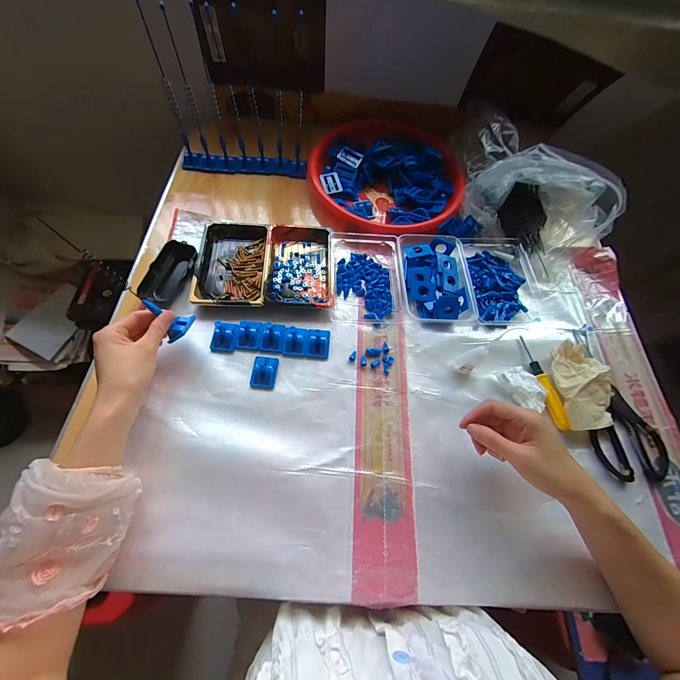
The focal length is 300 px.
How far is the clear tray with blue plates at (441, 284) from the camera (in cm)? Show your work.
Edge pixels: (437, 236), (438, 323)
Actual span across the view ≈ 14.4 cm
Apparent span = √((438 − 437)² + (323 − 236)²) = 87 px
Depth = focal length × actual span ÷ apparent span = 300 × 14.4 ÷ 87 = 49.7 cm
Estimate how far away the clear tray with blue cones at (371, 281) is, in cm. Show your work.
Edge pixels: (367, 235), (367, 325)
Actual span across the view ≈ 14.8 cm
Apparent span = 325 − 235 = 90 px
Depth = focal length × actual span ÷ apparent span = 300 × 14.8 ÷ 90 = 49.3 cm
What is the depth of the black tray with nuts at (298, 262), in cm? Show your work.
Edge pixels: (298, 227), (298, 306)
Actual span across the view ≈ 13.0 cm
Apparent span = 306 − 227 = 79 px
Depth = focal length × actual span ÷ apparent span = 300 × 13.0 ÷ 79 = 49.4 cm
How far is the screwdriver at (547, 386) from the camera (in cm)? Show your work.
Edge pixels: (522, 336), (563, 431)
Actual span across the view ≈ 15.4 cm
Apparent span = √((563 − 522)² + (431 − 336)²) = 103 px
Depth = focal length × actual span ÷ apparent span = 300 × 15.4 ÷ 103 = 44.9 cm
